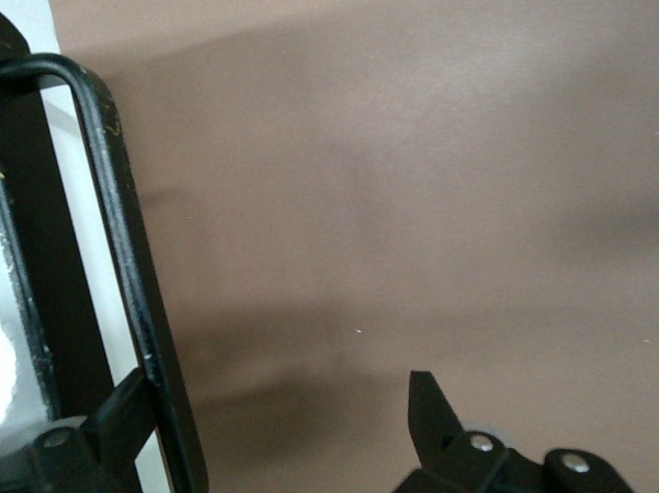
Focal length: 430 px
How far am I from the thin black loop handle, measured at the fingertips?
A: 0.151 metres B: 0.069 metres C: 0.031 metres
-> A
